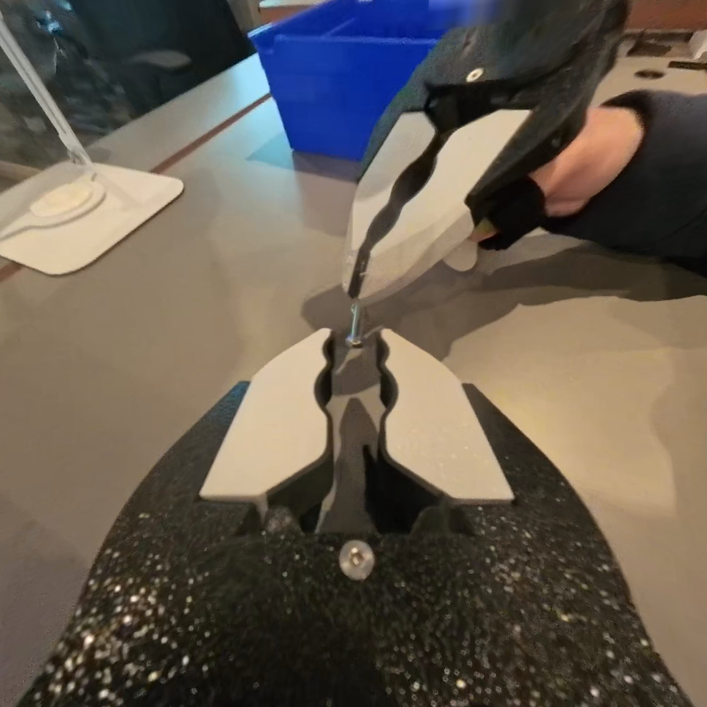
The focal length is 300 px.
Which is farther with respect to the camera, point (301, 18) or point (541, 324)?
point (301, 18)

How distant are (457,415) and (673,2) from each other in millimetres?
711

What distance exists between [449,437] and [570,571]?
32 millimetres

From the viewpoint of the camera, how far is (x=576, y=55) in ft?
0.353

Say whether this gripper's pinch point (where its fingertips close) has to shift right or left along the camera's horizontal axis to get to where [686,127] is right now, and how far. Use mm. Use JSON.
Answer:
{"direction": "right", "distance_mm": 176}

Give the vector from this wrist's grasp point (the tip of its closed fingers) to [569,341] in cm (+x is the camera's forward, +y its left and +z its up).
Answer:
(5.0, -14.1, -0.1)

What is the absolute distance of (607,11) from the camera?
0.355 feet

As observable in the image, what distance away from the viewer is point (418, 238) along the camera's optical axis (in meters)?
0.119

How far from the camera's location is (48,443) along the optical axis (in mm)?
183

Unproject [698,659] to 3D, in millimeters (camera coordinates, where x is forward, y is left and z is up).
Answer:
(113, -132, -117)

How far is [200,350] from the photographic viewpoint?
21.3 centimetres

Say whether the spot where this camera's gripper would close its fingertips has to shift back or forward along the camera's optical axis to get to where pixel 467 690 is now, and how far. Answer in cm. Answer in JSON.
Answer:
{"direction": "back", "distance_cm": 10.6}

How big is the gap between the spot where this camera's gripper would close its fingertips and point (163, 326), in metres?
0.170

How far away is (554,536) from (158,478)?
8.3 centimetres

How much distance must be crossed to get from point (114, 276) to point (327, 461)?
29.9cm

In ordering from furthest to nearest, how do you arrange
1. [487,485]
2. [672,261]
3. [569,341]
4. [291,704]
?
[672,261] → [569,341] → [487,485] → [291,704]

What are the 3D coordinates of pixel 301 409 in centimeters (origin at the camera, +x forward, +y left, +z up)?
(8.5, 1.5, -1.6)

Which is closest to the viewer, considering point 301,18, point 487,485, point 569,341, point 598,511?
point 487,485

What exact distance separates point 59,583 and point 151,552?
0.157m

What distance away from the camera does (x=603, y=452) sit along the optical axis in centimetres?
15.6

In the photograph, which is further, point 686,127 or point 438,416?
point 686,127

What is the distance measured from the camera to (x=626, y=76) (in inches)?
16.27

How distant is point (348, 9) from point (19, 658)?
63.8 centimetres

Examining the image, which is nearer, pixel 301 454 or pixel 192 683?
pixel 192 683

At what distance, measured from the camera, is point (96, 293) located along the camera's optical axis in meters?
0.255

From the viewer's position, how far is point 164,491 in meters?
0.064

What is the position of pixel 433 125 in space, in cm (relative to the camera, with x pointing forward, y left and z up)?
(14.6, -3.9, 11.2)
